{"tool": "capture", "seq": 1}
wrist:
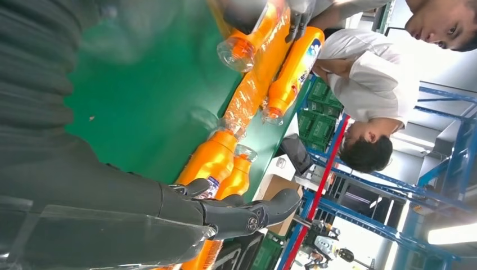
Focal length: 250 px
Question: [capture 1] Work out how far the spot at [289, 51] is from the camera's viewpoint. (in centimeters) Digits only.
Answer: 69.2

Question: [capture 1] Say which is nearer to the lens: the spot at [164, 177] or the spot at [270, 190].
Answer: spot at [164, 177]

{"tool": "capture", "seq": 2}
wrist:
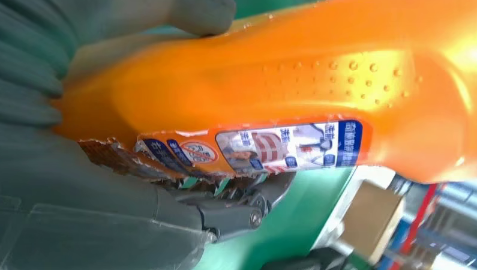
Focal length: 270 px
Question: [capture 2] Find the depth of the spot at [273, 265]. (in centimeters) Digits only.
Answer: 54.5

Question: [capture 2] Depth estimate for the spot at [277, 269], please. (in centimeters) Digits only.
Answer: 53.5

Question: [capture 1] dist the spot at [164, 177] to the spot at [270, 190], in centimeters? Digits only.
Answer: 72.1

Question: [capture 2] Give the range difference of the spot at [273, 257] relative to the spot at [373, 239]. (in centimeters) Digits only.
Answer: -23.8

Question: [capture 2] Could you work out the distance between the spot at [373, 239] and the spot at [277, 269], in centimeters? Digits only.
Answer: 43.0

